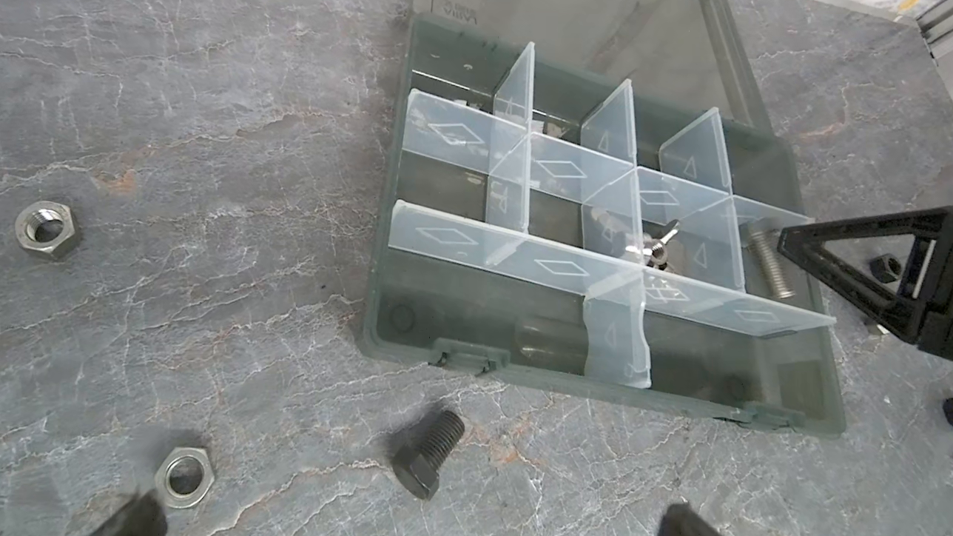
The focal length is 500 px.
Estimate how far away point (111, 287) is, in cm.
25.0
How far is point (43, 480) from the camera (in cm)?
21.7
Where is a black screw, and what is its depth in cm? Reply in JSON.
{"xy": [419, 457], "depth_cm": 24.5}
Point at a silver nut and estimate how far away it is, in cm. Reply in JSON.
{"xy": [49, 235], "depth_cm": 24.9}
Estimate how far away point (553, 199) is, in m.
0.347
